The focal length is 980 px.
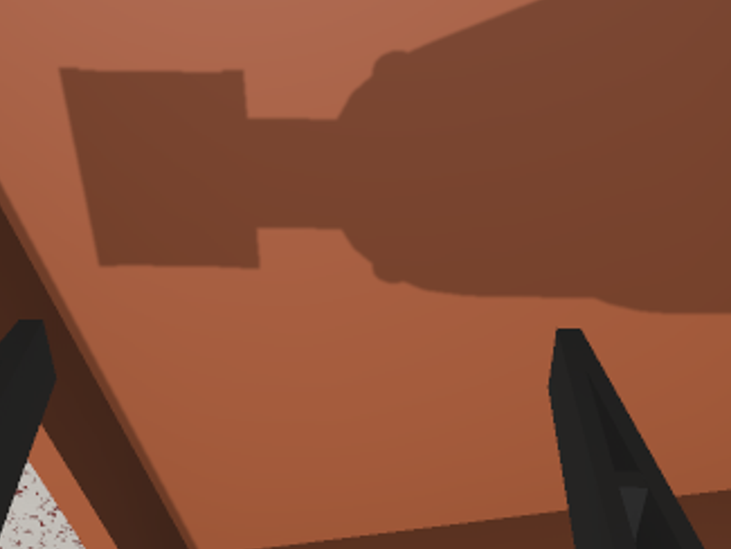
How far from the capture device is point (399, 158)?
0.473ft

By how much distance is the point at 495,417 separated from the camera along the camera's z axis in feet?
0.584

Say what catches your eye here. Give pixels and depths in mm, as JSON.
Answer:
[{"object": "tray", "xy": [448, 93], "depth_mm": 137}]

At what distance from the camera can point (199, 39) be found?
0.435 ft

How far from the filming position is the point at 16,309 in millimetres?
151

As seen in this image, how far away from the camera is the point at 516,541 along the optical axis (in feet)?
0.627

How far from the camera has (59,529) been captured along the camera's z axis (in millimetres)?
207
